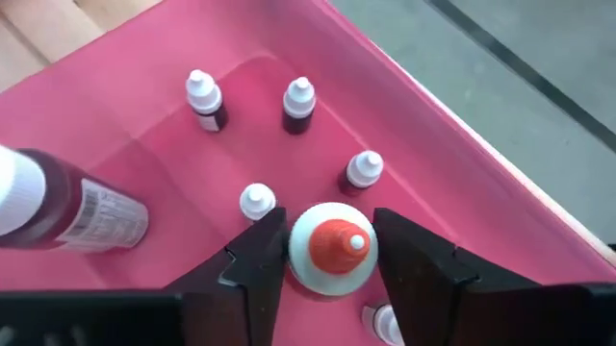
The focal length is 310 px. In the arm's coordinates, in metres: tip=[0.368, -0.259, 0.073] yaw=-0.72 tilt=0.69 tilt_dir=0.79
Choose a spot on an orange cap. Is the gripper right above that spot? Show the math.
Orange cap: at (333, 255)
Going straight down, the gripper lands at: (336, 224)
Gap right in the picture ≈ -0.004 m
Gap up in the picture ≈ -0.011 m
Picture right, in the arm's axes = (cos(yaw), sin(yaw)) = (cos(-0.72), sin(-0.72)) = (0.752, -0.659)
Picture up, in the arm's axes = (-sin(yaw), cos(yaw)) = (0.659, 0.752)
Move = gap right * picture right + gap up * picture up = -0.004 * (0.752, -0.659) + (-0.011) * (0.659, 0.752) = (-0.010, -0.006) m
Goal = tip + move = (0.368, -0.259) + (-0.010, -0.006) = (0.358, -0.265) m
Length of the move = sqrt((-0.010)^2 + (-0.006)^2) = 0.012 m
Lined up (within 0.02 m)? 0.012 < 0.02, so yes
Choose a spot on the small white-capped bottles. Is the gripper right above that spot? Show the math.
Small white-capped bottles: at (297, 104)
Going straight down, the gripper lands at: (336, 224)
Gap right in the picture ≈ -0.014 m
Gap up in the picture ≈ 0.072 m
Picture right, in the arm's axes = (cos(yaw), sin(yaw)) = (cos(-0.72), sin(-0.72)) = (0.752, -0.659)
Picture up, in the arm's axes = (-sin(yaw), cos(yaw)) = (0.659, 0.752)
Move = gap right * picture right + gap up * picture up = -0.014 * (0.752, -0.659) + 0.072 * (0.659, 0.752) = (0.037, 0.063) m
Goal = tip + move = (0.368, -0.259) + (0.037, 0.063) = (0.405, -0.196) m
Length of the move = sqrt(0.037^2 + 0.063^2) = 0.073 m
Lined up (within 0.02 m)? 0.073 >= 0.02, so no
